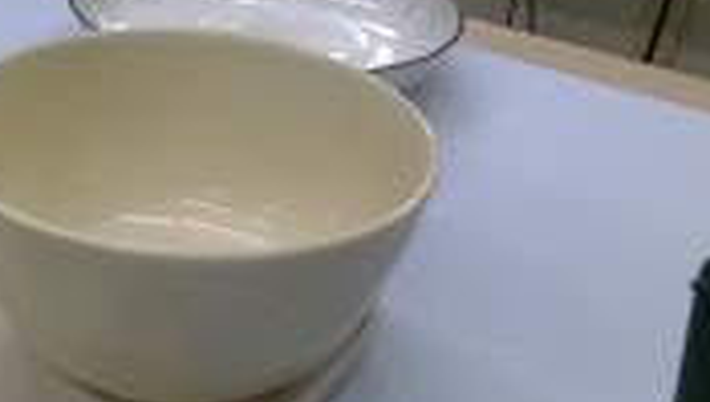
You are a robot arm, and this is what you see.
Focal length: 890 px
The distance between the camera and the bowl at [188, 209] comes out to 28.7 centimetres.
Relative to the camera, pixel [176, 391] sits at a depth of 20.4 centimetres.
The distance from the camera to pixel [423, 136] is 22.8 centimetres.
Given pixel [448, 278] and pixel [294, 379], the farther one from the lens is pixel [448, 278].
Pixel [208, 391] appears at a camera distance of 20.6 centimetres.
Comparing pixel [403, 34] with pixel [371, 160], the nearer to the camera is pixel [371, 160].
